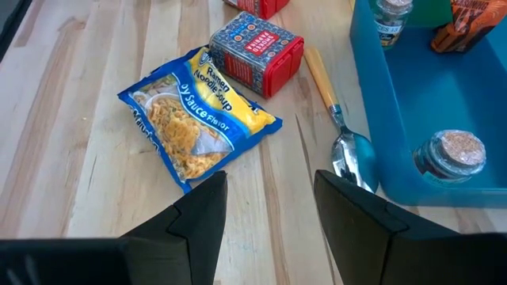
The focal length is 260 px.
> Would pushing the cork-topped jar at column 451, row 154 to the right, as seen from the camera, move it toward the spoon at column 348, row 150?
No.
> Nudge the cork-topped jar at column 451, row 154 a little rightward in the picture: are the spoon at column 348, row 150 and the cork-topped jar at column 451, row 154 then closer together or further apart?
Further apart.
